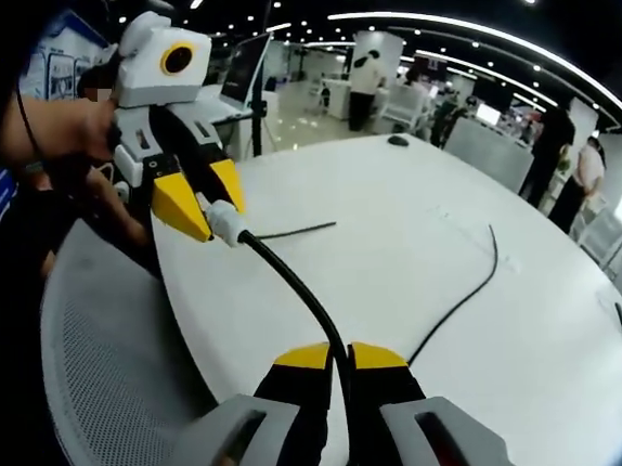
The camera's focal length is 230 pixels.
(1) Are the camera and the gland at (220, 221) separated by more than 20 centimeters?
Solution: No.
(2) What depth would a depth sensor at the camera report for the point at (232, 254)? Reply in plain English.
Solution: The distance from the camera to the point at (232, 254) comes out to 37.1 centimeters.
(3) Which is at a greater distance from the camera, the point at (523, 235) or the point at (407, 77)? Reply in plain English.
Solution: Given the point at (523, 235) and the point at (407, 77), the farther one from the lens is the point at (407, 77).
